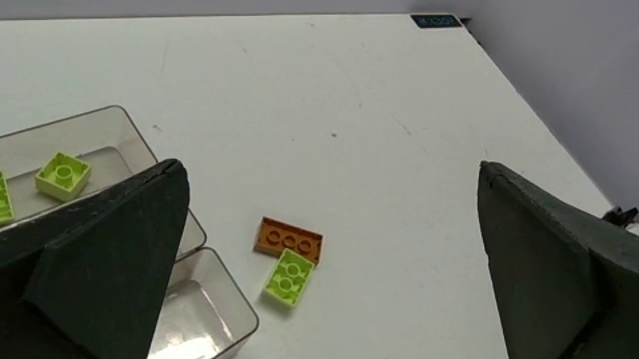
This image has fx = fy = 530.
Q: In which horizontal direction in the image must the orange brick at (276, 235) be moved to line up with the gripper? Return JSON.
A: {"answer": "right"}
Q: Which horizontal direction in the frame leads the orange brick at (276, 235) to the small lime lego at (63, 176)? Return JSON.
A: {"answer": "left"}
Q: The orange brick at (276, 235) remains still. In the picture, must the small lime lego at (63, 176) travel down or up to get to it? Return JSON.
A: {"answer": "down"}
